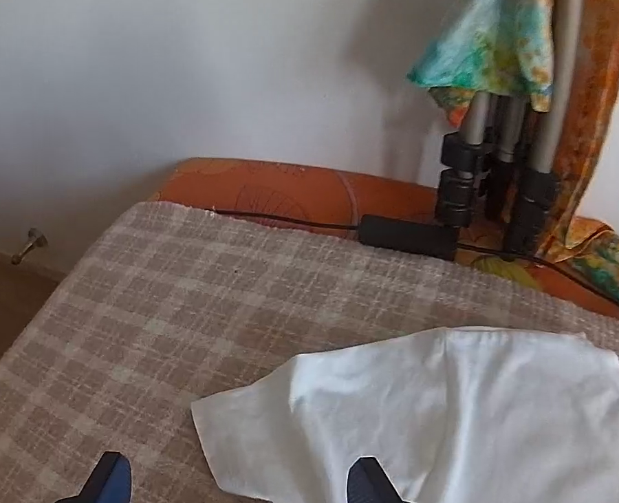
**Looking at this photo, what's the depth of the point at x=267, y=135? (in cm)**
About 36.8cm

**From the viewpoint of this shot, is the folded tripod seen at x=506, y=181 under 11cm away? Answer yes or no.**
No

**What distance is there between the coloured scarf seen at x=492, y=36 and the point at x=562, y=429? (in cm)**
About 20.0cm

